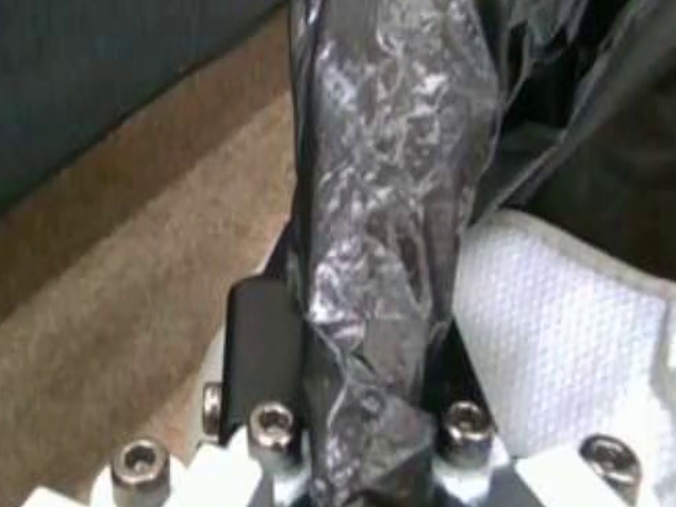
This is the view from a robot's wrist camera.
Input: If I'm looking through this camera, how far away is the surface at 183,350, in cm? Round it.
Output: 46 cm
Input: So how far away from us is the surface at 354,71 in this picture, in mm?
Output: 106 mm
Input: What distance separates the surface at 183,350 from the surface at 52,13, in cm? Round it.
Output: 25 cm
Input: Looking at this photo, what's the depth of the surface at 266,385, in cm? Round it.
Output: 11 cm
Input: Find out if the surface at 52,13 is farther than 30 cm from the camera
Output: No
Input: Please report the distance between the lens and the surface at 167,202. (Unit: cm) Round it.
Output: 54 cm
